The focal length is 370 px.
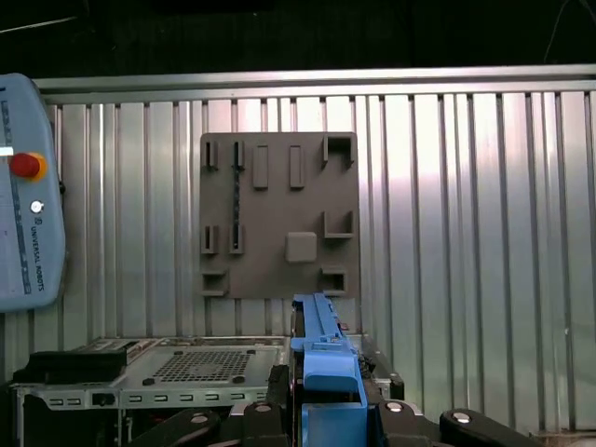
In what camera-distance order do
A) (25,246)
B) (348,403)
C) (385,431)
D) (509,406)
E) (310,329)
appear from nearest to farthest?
(385,431) < (348,403) < (310,329) < (25,246) < (509,406)

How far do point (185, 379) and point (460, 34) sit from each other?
1.45 m

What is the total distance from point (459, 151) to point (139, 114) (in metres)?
0.43

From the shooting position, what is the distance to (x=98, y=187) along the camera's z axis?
490mm

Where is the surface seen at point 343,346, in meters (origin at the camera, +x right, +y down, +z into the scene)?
(0.019, 0.049, 0.152)

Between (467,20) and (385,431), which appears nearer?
(385,431)

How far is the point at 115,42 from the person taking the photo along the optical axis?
1295 mm

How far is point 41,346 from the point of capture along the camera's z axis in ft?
1.58

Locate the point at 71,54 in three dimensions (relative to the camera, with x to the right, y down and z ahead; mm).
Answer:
(-799, -618, 1293)

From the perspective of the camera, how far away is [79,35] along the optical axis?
50.95 inches

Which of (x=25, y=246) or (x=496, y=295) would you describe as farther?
(x=496, y=295)

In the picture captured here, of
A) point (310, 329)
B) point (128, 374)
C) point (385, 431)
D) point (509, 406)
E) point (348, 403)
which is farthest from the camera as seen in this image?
point (509, 406)

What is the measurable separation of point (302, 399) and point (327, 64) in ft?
4.36

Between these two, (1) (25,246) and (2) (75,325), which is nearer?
(1) (25,246)

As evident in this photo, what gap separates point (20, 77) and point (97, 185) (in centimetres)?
15.6

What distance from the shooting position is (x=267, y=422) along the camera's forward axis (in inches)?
4.03

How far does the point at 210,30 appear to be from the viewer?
129.6 centimetres

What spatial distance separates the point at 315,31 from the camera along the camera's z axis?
1.30 metres

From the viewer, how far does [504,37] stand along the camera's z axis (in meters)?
1.31

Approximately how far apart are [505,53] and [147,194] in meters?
1.38

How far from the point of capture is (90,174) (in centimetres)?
49.1

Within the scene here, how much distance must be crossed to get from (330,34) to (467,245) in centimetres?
107.9

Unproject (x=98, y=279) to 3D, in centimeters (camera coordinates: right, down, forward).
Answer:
(-26.3, 6.8, 48.6)
